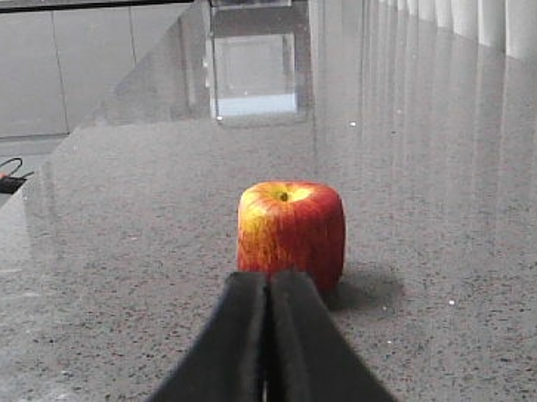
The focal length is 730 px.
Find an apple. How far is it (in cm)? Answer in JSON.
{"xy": [292, 223], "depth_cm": 41.2}
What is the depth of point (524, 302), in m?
0.421
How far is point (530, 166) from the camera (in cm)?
66.2
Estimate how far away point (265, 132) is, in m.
0.847
